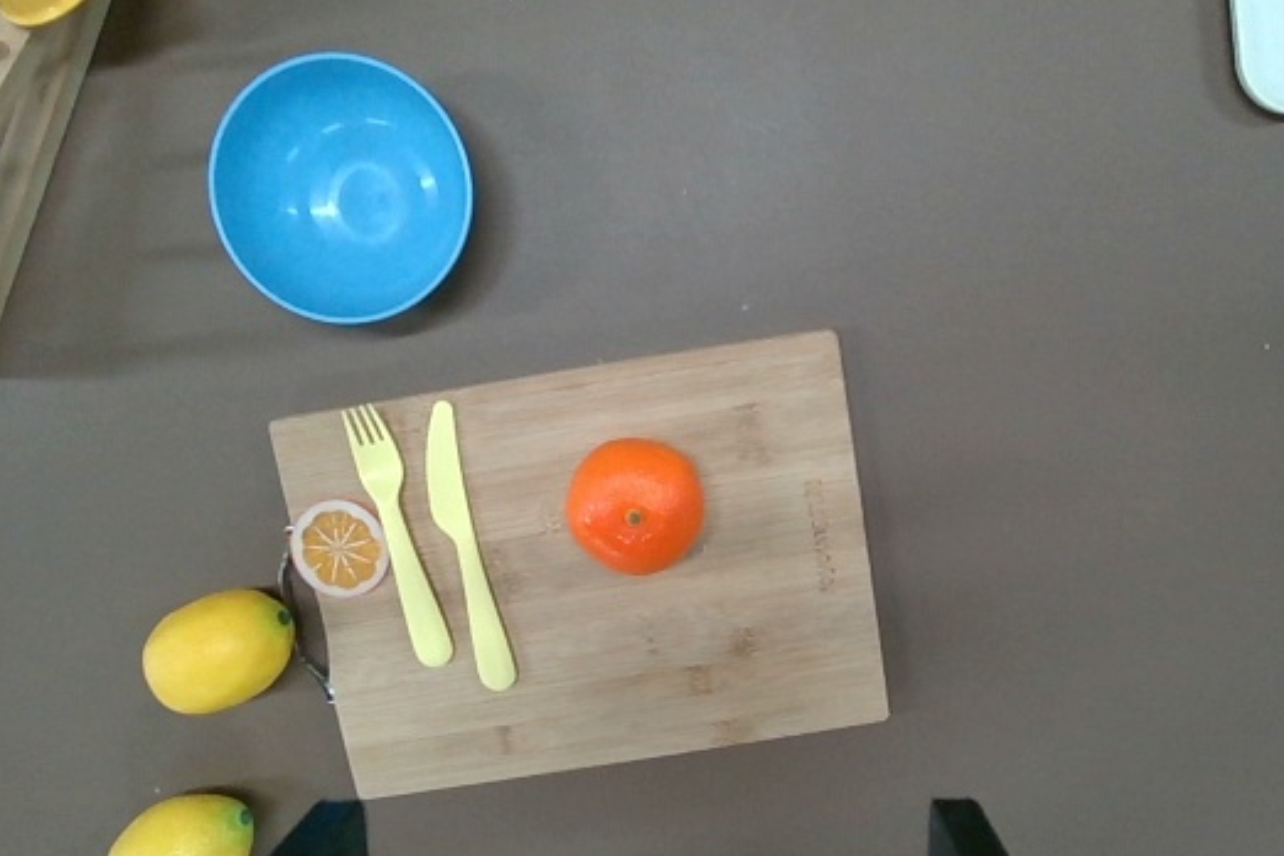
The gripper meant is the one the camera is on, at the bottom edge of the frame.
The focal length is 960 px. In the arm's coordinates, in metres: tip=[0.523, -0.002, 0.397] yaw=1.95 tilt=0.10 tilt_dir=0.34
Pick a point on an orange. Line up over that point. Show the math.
Orange: pixel (635, 498)
Going straight down, the gripper lands at: (696, 440)
Error right in the picture ≈ -0.031 m
Error up in the picture ≈ -0.020 m
Picture right, in the arm's axes = (cos(yaw), sin(yaw)) = (cos(1.95), sin(1.95)) = (-0.370, 0.929)
Picture up, in the arm's axes = (-sin(yaw), cos(yaw)) = (-0.929, -0.370)
Move = error right × picture right + error up × picture up = -0.031 × (-0.370, 0.929) + (-0.020) × (-0.929, -0.370) = (0.030, -0.021) m
Target = tip + move = (0.523, -0.002) + (0.030, -0.021) = (0.553, -0.023) m
Length of the move = √(0.030² + (-0.021)²) = 0.037 m
Lined up to begin with (within 0.02 m)? 0.037 ≥ 0.02, so no
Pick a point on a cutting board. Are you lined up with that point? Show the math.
Cutting board: pixel (739, 645)
Going straight down, the gripper lands at: (696, 440)
Error right in the picture ≈ 0.023 m
Error up in the picture ≈ -0.123 m
Picture right, in the arm's axes = (cos(yaw), sin(yaw)) = (cos(1.95), sin(1.95)) = (-0.370, 0.929)
Picture up, in the arm's axes = (-sin(yaw), cos(yaw)) = (-0.929, -0.370)
Move = error right × picture right + error up × picture up = 0.023 × (-0.370, 0.929) + (-0.123) × (-0.929, -0.370) = (0.106, 0.067) m
Target = tip + move = (0.523, -0.002) + (0.106, 0.067) = (0.629, 0.065) m
Length of the move = √(0.106² + 0.067²) = 0.125 m
Lined up (within 0.02 m)? 0.125 ≥ 0.02, so no
